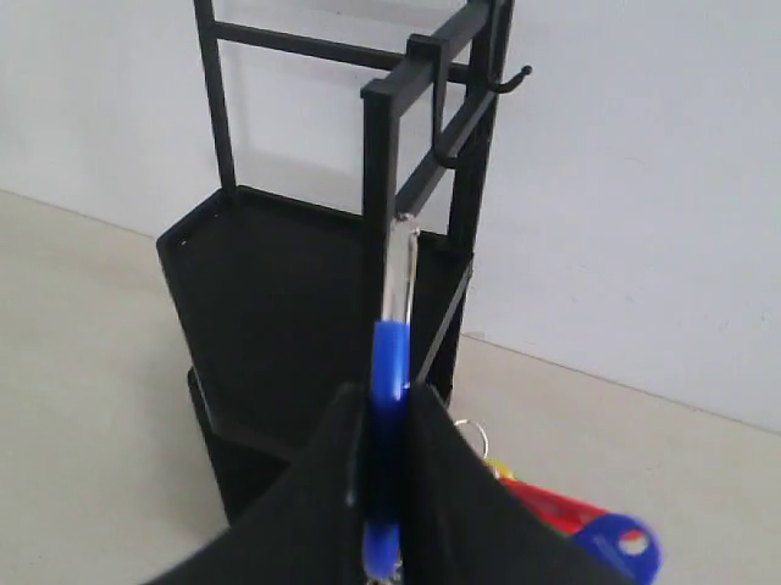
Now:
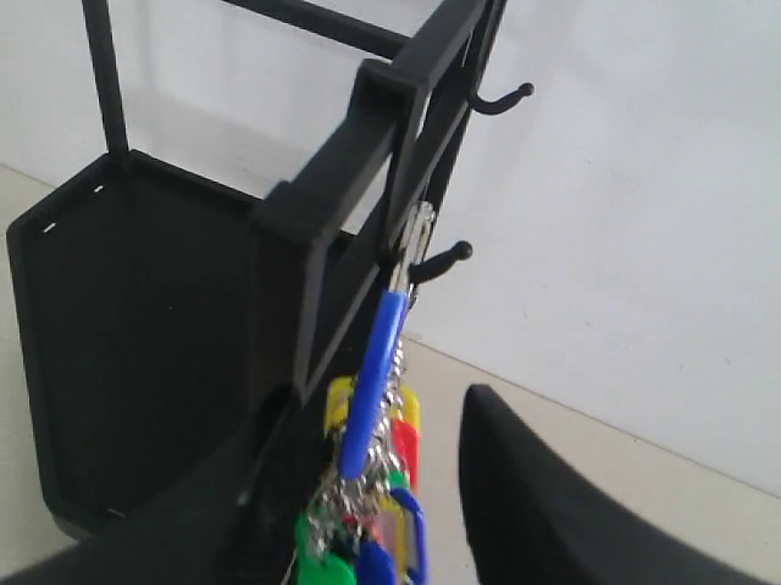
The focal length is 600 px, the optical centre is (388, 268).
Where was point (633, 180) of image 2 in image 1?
[645, 162]
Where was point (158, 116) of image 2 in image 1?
[253, 167]
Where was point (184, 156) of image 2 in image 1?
hidden
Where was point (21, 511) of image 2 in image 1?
[165, 479]
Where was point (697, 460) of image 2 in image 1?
[756, 424]
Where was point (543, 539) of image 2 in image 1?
on the gripper
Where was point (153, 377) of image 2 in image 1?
[273, 332]
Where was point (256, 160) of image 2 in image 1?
[333, 192]
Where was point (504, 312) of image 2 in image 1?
[554, 299]
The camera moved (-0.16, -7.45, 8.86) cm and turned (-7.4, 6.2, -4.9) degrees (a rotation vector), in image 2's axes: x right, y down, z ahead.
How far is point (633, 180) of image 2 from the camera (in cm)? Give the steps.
In image 1: (645, 162)
Lens distortion: small
Without the rotation = (645, 162) rotated by (7.4, -6.2, 4.9) degrees = (589, 106)
Parallax in y = 106 - 180 = -74 px
Pixels from centre = 106 - 268 = -162 px
Depth = (focal length * move down - pixels from centre * move ahead) / parallax = (600 * (-7.45) - (-162) * 8.86) / (-74) = (-4470 - (-1435.32)) / (-74) = -3034.68 / (-74) = 41.0 cm
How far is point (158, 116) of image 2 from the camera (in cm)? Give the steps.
In image 1: (253, 167)
Lens distortion: small
Without the rotation = (253, 167) rotated by (7.4, -6.2, 4.9) degrees = (190, 66)
Parallax in y = 66 - 116 = -50 px
Pixels from centre = 66 - 268 = -202 px
Depth = (focal length * move down - pixels from centre * move ahead) / parallax = (600 * (-7.45) - (-202) * 8.86) / (-50) = (-4470 - (-1789.72)) / (-50) = -2680.28 / (-50) = 53.6 cm
